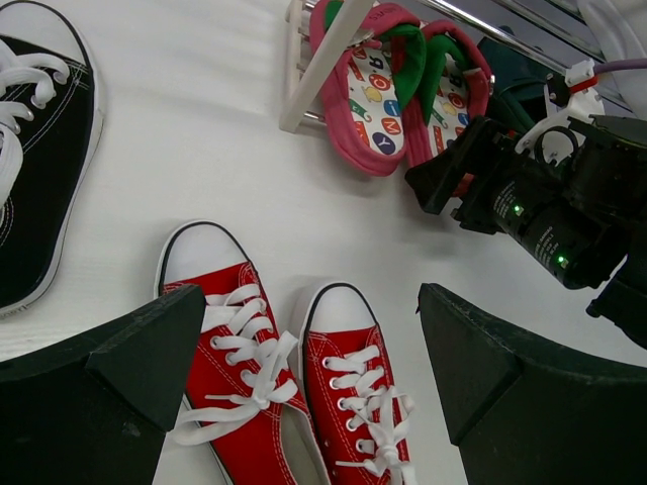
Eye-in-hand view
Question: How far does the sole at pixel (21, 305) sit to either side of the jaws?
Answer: Left: 7.8 inches

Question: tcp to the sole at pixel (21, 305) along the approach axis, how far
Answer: Roughly 2.1 inches

